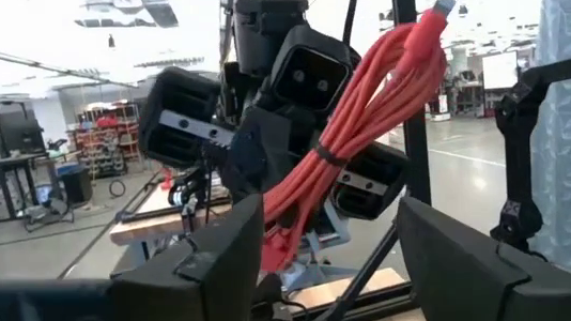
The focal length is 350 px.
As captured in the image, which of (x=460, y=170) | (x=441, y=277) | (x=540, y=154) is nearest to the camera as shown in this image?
(x=441, y=277)

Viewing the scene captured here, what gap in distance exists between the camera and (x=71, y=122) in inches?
218.39

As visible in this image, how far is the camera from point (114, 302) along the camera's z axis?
0.037 m

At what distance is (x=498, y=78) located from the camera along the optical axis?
5246 millimetres

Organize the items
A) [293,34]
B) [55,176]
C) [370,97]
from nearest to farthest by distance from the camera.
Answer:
[370,97] < [293,34] < [55,176]

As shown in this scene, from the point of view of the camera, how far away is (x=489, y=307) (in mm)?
62

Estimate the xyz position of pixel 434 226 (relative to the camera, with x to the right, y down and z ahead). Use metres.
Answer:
(0.036, 0.016, 0.082)

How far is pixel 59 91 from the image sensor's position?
17.801 ft

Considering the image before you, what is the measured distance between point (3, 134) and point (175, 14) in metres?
3.059

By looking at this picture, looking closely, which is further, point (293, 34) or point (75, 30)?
point (75, 30)

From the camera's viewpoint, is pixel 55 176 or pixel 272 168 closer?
pixel 272 168

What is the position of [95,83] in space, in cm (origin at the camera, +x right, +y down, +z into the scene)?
(-297.8, -120.4, 556.7)

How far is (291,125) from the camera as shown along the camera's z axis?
232mm

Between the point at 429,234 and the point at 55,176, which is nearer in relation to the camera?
the point at 429,234

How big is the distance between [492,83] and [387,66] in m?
6.198

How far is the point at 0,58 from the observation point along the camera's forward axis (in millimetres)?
5011

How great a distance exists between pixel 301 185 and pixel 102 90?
20.629 feet

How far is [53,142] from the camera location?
5.492m

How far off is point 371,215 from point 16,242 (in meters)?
5.638

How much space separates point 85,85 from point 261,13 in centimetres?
617.9

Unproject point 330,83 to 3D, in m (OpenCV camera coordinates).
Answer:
(0.034, -0.057, 0.256)

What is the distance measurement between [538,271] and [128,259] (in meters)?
2.372

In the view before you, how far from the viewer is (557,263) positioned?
2.317m
